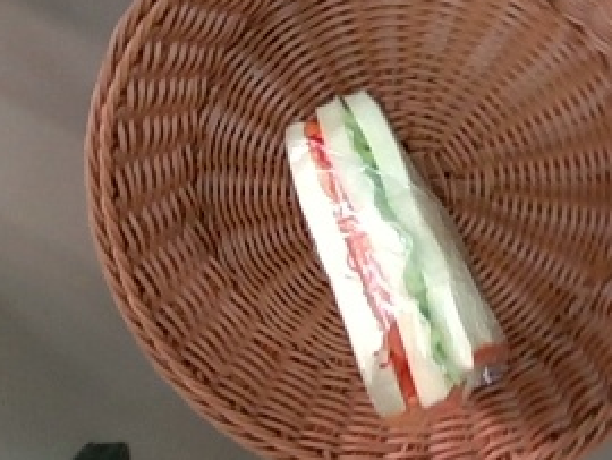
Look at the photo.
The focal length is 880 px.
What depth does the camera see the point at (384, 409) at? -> 34.7cm.
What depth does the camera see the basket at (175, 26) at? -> 40.8cm.
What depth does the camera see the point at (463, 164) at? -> 42.2cm.
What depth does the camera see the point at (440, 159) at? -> 42.4cm.
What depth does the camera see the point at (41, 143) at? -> 49.5cm.
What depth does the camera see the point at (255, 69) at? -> 43.7cm.
